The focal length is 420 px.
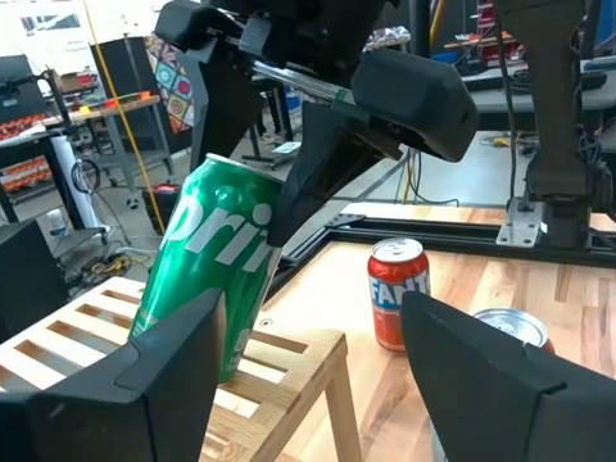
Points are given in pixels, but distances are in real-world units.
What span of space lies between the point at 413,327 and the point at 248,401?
15.7 cm

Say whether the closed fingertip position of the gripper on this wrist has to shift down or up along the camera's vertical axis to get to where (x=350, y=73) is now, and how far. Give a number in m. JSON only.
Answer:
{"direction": "up", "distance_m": 0.098}

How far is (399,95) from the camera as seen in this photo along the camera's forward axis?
0.161 meters

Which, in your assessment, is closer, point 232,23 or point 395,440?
point 232,23

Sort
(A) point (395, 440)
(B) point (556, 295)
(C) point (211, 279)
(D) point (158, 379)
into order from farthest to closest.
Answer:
1. (B) point (556, 295)
2. (A) point (395, 440)
3. (C) point (211, 279)
4. (D) point (158, 379)

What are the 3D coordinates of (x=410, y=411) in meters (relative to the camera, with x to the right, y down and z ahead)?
(0.098, 0.176, 0.411)

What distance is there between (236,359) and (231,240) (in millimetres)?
74

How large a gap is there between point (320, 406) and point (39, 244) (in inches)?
97.98

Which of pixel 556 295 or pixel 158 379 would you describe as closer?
pixel 158 379

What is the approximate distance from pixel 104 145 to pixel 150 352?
179.27 inches

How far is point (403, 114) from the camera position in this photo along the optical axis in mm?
159

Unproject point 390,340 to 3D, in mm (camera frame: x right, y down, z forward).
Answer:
(92, 124, 476)

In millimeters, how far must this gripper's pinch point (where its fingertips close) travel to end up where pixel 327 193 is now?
110

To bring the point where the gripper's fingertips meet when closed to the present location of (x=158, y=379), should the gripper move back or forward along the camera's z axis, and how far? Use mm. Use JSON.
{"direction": "back", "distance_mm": 50}

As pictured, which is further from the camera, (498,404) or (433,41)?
(433,41)

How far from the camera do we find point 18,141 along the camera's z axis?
9.026 feet

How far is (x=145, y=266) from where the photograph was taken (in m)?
2.786

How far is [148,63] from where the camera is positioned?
5.151m

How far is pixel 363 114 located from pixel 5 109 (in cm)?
334.0

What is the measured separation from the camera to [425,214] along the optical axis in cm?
80.2

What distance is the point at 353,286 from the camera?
0.627 metres

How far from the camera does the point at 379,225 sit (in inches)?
30.98

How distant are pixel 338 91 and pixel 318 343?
0.497ft

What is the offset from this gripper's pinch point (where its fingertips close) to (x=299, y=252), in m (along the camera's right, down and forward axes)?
(-0.018, 0.017, 0.618)

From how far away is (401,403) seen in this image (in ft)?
1.380

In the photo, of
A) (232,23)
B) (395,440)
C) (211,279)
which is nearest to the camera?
(211,279)

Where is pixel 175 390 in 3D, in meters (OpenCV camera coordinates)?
(-0.022, 0.027, 0.067)
